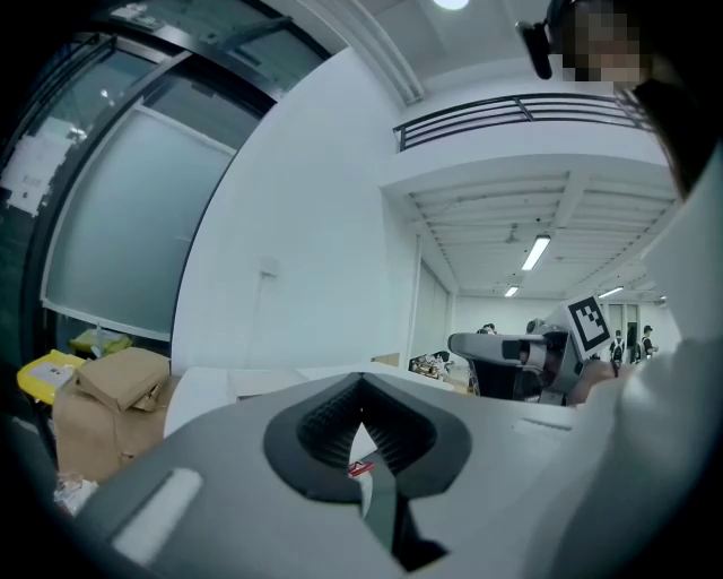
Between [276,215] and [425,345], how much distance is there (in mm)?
3534

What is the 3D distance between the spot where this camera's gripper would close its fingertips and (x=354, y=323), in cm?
121.8

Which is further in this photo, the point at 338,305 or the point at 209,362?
the point at 338,305

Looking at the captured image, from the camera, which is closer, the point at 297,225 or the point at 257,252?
the point at 257,252

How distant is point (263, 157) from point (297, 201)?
310 millimetres

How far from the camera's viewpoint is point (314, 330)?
39.77 inches

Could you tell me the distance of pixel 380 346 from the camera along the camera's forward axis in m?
1.62

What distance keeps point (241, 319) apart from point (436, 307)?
413.1cm

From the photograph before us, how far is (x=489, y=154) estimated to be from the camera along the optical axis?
1.00m

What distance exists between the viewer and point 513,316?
4.26m

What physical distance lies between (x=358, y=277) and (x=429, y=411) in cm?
128.8

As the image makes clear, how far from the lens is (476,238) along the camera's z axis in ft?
8.24

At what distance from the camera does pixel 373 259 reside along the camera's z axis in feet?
4.96

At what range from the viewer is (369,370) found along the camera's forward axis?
1.11 meters

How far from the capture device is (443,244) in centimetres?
304.8

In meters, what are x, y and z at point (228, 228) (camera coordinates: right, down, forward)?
(-0.587, -0.265, 0.618)

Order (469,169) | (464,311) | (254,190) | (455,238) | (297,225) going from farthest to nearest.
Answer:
(464,311), (455,238), (469,169), (297,225), (254,190)

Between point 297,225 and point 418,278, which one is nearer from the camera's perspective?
point 297,225

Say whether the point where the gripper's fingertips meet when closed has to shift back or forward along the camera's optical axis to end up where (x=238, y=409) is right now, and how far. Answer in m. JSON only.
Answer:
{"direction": "back", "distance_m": 0.054}

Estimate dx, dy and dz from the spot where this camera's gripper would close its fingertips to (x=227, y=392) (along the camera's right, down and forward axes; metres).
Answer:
(-0.421, 0.268, 0.285)

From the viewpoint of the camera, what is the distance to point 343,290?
1216 mm

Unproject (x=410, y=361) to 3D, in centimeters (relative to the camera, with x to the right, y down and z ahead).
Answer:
(78.8, 117.0, 256.8)

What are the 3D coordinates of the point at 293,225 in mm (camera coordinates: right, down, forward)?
(-383, -354, 882)

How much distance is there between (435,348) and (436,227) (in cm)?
312.7

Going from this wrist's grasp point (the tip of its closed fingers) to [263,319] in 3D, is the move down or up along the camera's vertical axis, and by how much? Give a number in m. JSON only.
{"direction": "down", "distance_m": 0.098}

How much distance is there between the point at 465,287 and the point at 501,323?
5.340 feet

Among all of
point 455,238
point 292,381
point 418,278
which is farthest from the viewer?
point 455,238
